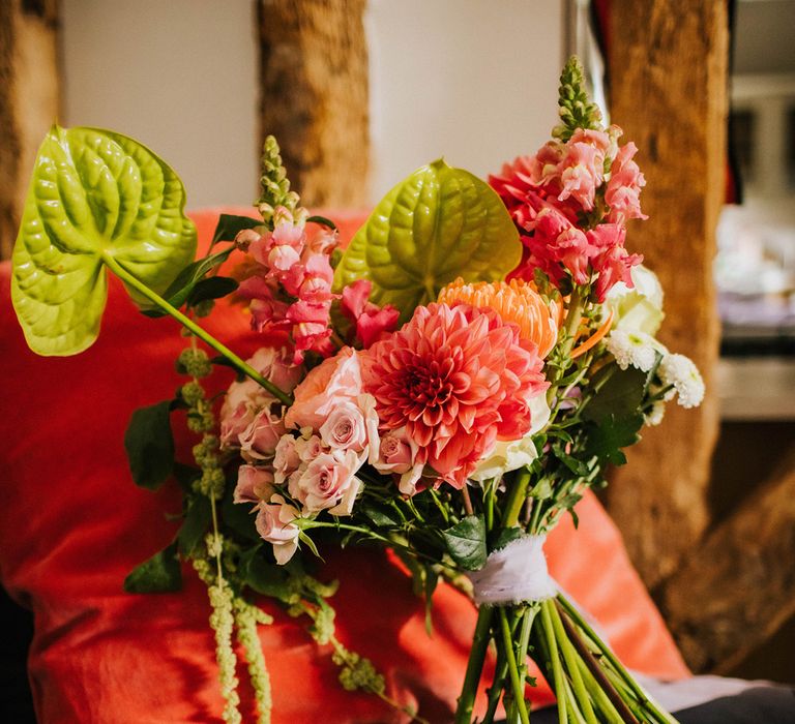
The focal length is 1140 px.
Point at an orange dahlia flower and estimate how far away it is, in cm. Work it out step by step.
Pixel: (510, 307)
Edge pixels: (447, 284), (557, 327)
Apparent size = sqrt((557 - 447)^2 + (327 - 284)^2) = 118 px
Physical size: about 6.9 cm
Distance = focal length * physical size / apparent size = 1140 * 6.9 / 118 = 66.7 cm
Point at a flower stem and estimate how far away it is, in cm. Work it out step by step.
Pixel: (194, 328)
Edge pixels: (102, 255), (291, 402)
Apparent size = sqrt((291 - 102)^2 + (402 - 255)^2) = 239 px
Physical size: about 14.5 cm
Distance = focal length * physical size / apparent size = 1140 * 14.5 / 239 = 69.2 cm
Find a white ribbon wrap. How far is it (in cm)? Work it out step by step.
Pixel: (513, 574)
Edge pixels: (474, 594), (546, 559)
Apparent size = sqrt((546 - 474)^2 + (594 - 559)^2) = 80 px
Physical size: about 5.0 cm
Distance = focal length * physical size / apparent size = 1140 * 5.0 / 80 = 71.2 cm
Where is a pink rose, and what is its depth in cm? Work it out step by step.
Pixel: (325, 390)
Edge pixels: (290, 427), (356, 356)
Apparent size = sqrt((356 - 290)^2 + (427 - 356)^2) = 97 px
Physical size: about 5.6 cm
Distance = focal length * physical size / apparent size = 1140 * 5.6 / 97 = 65.8 cm
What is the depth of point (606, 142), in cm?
67.7
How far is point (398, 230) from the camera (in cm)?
73.0
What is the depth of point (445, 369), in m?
0.637
